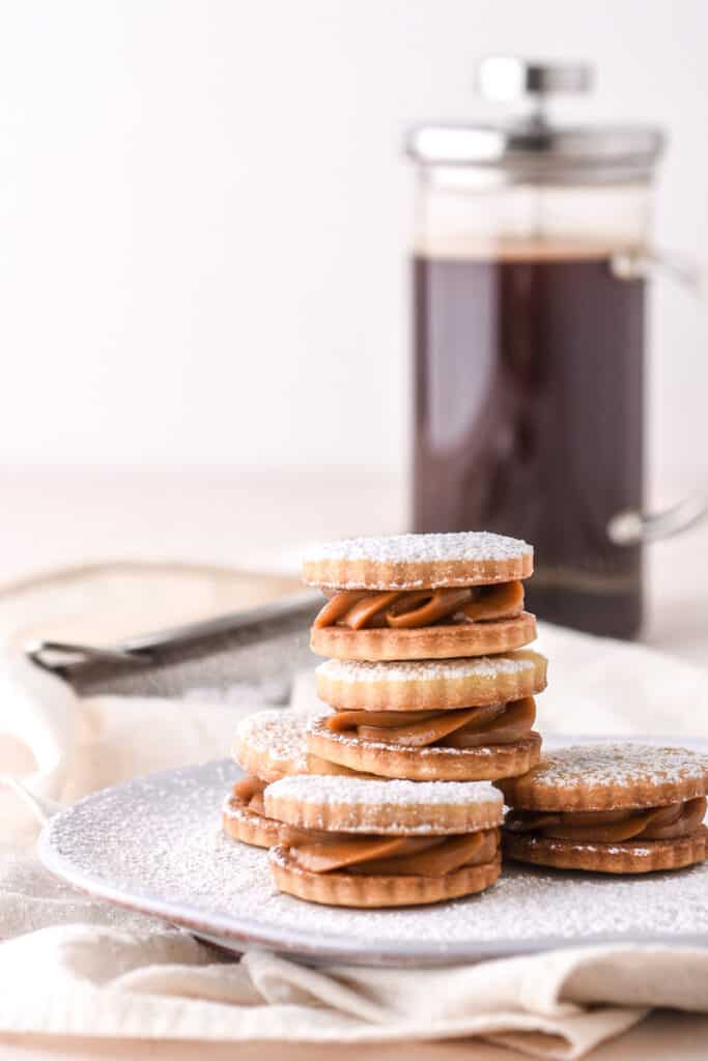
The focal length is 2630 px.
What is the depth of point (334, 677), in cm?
64.8
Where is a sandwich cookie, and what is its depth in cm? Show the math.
Pixel: (430, 717)
Edges: (309, 721), (534, 713)
Apparent size = √((534 − 309)² + (721 − 713)²) = 225 px
True size ≈ 5.5 cm
Depth = focal length × true size ÷ apparent size = 2630 × 5.5 ÷ 225 = 64.3 cm
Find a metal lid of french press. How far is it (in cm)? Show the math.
Pixel: (538, 132)
Edges: (413, 127), (663, 144)
Apparent size = √((663 − 413)² + (144 − 127)²) = 251 px
True size ≈ 9.5 cm
Depth = focal length × true size ÷ apparent size = 2630 × 9.5 ÷ 251 = 99.5 cm
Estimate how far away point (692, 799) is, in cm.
66.2
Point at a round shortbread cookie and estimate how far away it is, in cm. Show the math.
Pixel: (385, 806)
Edges: (263, 798), (501, 810)
Apparent size = √((501 − 263)² + (810 − 798)²) = 238 px
True size ≈ 5.6 cm
Depth = focal length × true size ÷ apparent size = 2630 × 5.6 ÷ 238 = 61.9 cm
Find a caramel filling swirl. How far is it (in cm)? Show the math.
Pixel: (393, 854)
Edges: (289, 854), (494, 852)
Apparent size = √((494 − 289)² + (854 − 852)²) = 205 px
True size ≈ 4.9 cm
Depth = focal length × true size ÷ apparent size = 2630 × 4.9 ÷ 205 = 62.9 cm
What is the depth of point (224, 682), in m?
0.899
